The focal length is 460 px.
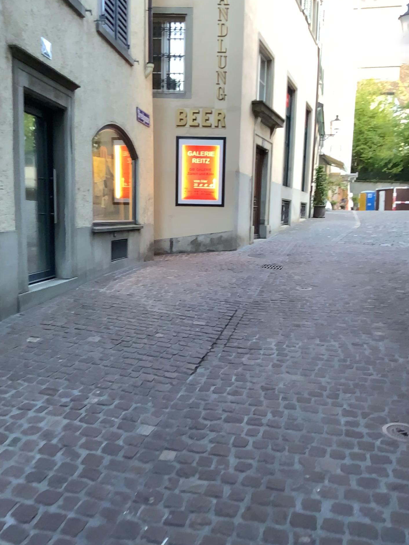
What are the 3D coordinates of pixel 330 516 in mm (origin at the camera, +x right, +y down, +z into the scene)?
(503, 975, 1859)

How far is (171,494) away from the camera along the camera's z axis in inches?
79.3

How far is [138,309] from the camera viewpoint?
482cm

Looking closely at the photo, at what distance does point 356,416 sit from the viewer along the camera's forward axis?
268cm

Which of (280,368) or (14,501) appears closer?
(14,501)

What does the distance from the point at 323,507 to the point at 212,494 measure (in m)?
0.46

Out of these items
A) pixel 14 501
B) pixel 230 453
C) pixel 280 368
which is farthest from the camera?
pixel 280 368

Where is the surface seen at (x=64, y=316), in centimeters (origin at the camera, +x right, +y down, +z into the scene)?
(-134, 42, 444)

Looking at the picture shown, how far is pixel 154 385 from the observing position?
10.2ft

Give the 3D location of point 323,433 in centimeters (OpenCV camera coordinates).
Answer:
(64, 87, 250)

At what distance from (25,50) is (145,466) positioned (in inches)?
150

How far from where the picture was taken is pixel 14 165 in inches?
164

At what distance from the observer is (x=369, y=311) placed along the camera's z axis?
4.86 metres

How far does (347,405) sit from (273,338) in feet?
4.35

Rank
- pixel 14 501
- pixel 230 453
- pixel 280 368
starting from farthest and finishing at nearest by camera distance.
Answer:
pixel 280 368
pixel 230 453
pixel 14 501

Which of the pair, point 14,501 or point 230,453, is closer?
point 14,501

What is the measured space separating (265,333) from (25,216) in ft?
8.56

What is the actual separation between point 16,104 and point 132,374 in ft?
8.79

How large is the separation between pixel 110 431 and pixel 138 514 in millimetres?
667

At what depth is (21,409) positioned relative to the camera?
2628 millimetres

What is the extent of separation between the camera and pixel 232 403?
288 centimetres

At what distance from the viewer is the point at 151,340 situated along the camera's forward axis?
3.98 metres
